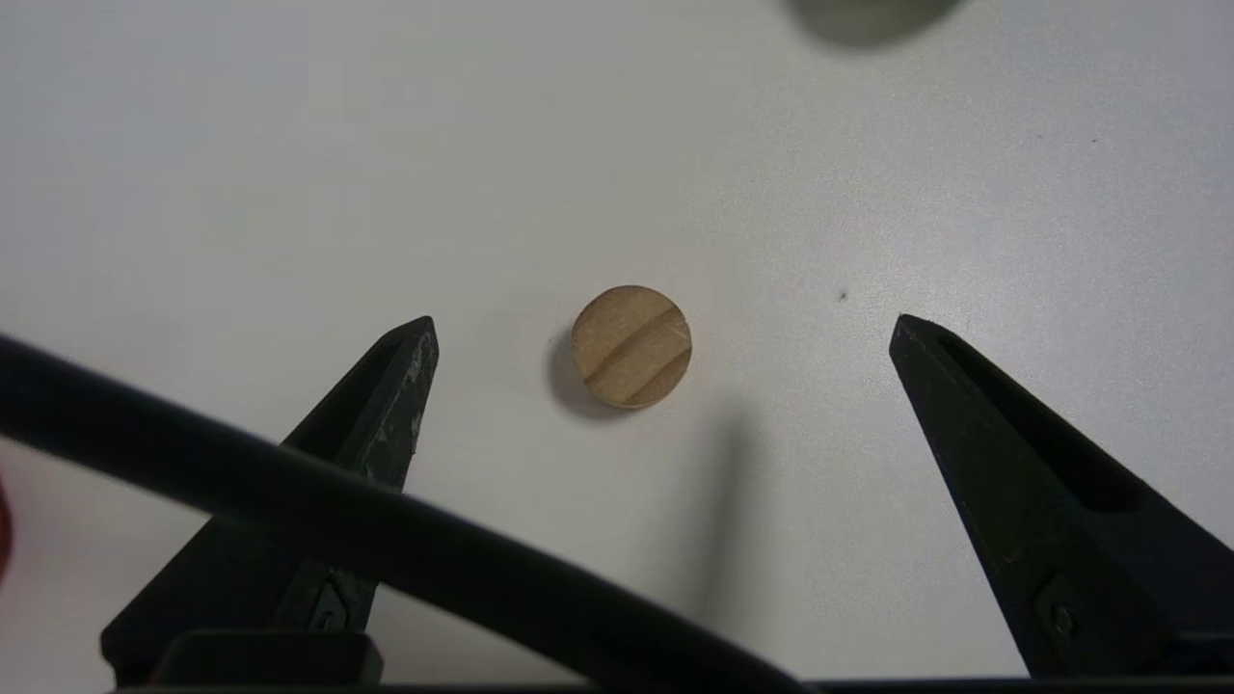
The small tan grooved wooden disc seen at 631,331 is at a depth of 16.2 centimetres.
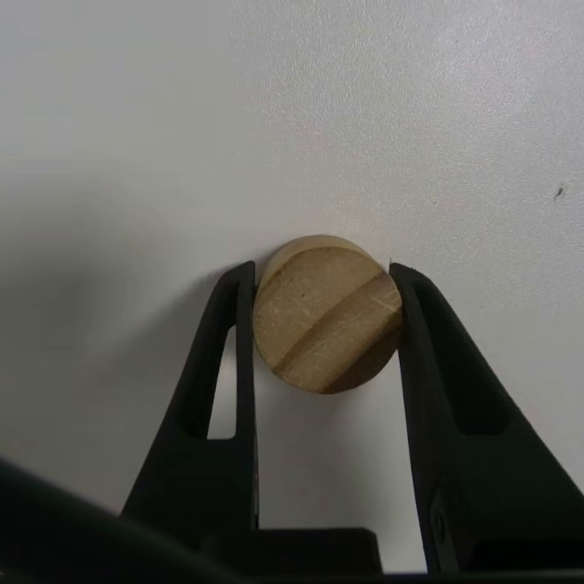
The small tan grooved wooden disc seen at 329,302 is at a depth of 10.8 centimetres.
